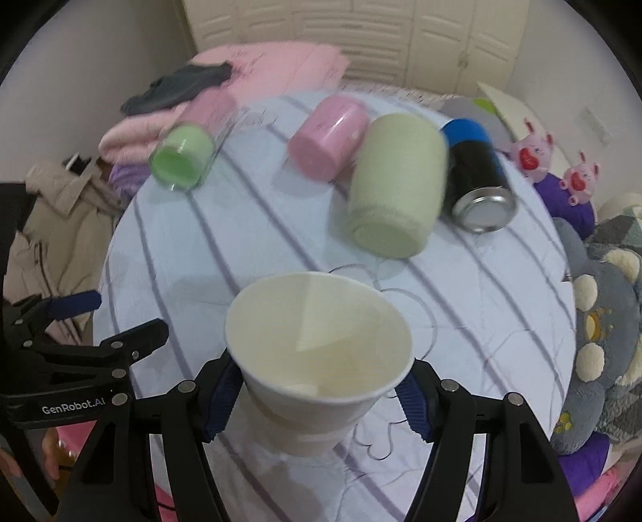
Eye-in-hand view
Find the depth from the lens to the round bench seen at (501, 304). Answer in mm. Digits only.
174
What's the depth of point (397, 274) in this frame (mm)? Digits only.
192
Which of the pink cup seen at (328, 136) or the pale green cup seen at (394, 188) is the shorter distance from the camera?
pale green cup
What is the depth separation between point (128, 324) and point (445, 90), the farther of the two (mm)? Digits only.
1127
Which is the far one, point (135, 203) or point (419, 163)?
point (135, 203)
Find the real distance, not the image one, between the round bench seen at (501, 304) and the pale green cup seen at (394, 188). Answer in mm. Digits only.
141
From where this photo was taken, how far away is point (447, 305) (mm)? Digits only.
178
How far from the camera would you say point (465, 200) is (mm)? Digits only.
175
